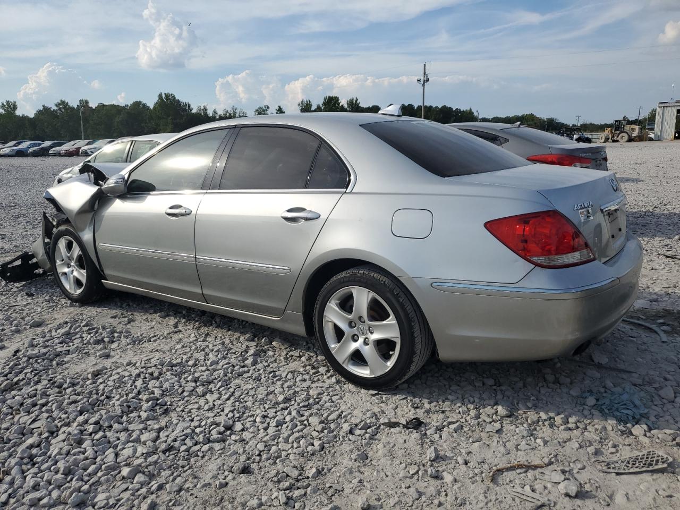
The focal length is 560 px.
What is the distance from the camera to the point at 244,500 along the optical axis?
2342 millimetres

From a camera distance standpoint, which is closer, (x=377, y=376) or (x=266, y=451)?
(x=266, y=451)

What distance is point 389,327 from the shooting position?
3057mm

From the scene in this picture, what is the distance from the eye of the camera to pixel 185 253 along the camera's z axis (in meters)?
3.96

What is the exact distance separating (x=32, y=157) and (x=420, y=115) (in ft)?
139

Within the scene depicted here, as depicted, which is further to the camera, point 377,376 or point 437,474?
point 377,376

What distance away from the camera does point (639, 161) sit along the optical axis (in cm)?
2141

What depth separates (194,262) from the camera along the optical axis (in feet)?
12.8

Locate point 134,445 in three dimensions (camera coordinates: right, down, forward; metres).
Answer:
(-1.01, 0.94, 2.76)

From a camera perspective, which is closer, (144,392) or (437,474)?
(437,474)

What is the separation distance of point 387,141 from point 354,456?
1.78 metres

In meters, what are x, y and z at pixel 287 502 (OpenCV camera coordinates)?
(-0.22, 1.03, 2.32)

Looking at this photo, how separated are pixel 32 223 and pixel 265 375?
27.0ft

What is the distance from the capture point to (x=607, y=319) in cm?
283

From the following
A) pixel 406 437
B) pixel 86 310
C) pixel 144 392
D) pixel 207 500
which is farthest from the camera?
pixel 86 310

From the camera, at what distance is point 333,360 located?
3328 millimetres

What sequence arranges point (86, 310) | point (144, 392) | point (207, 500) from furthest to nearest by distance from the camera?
point (86, 310) > point (144, 392) > point (207, 500)

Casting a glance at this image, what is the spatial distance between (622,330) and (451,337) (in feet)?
5.74

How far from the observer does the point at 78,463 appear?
2631 millimetres

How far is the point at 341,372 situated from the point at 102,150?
8097 millimetres

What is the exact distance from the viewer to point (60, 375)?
3.57 m

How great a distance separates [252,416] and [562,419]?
1.61m

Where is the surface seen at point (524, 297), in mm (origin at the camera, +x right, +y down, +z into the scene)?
(875, 200, 2652)
